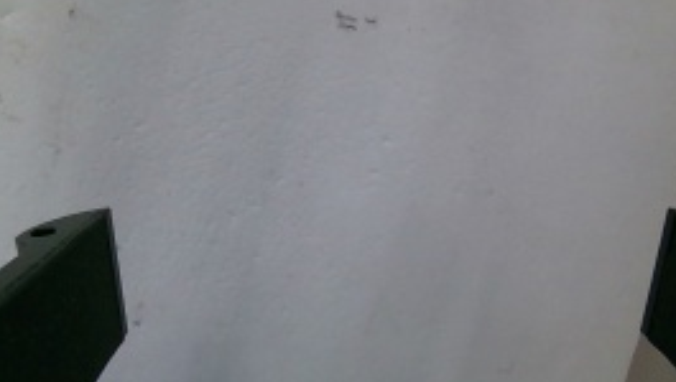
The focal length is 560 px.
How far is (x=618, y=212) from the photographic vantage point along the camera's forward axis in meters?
0.244

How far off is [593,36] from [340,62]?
10.7 cm

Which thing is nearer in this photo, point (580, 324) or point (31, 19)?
point (31, 19)

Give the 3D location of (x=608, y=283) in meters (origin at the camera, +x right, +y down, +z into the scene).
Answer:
(0.122, 0.042, 0.248)

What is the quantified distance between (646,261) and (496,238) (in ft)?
0.243

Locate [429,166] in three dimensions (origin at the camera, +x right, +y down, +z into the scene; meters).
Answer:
(0.038, -0.010, 0.229)

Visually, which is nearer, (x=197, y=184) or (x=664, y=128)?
(x=197, y=184)

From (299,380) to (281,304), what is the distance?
0.035 meters

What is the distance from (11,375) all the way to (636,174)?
0.248 meters

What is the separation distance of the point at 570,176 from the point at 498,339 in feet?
0.255

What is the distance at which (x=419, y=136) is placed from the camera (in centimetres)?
22.7

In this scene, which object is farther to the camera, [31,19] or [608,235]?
[608,235]

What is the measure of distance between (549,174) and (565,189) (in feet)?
0.033

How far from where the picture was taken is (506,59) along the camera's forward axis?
0.750 ft

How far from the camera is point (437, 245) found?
9.21 inches

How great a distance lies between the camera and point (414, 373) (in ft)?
0.785

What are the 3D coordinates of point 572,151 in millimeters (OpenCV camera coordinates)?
(100, -17, 238)

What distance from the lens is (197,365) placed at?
225mm

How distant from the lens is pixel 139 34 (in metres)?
0.207

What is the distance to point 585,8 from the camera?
231 millimetres

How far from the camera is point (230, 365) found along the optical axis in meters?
0.227
